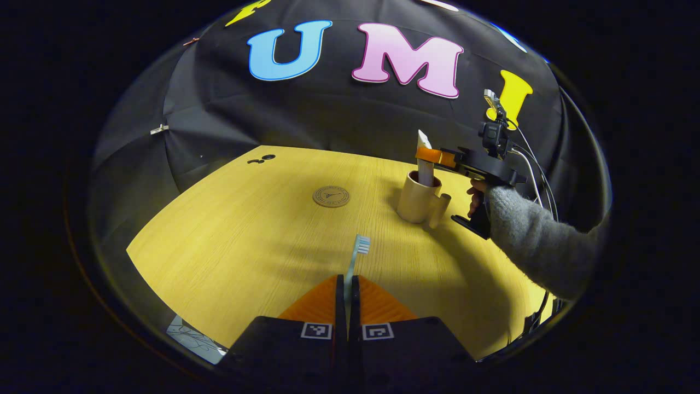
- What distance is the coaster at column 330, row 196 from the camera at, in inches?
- 17.3 inches from the camera.
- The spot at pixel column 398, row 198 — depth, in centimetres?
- The camera is 46.5 centimetres from the spot at pixel column 398, row 198.
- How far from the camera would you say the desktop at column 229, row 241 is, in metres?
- Close to 0.275 metres.
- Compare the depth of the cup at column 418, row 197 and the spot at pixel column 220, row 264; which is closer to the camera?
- The spot at pixel column 220, row 264, I think.
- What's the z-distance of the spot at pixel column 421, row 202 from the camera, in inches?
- Somewhere near 13.7 inches.
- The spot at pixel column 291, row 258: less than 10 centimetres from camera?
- no
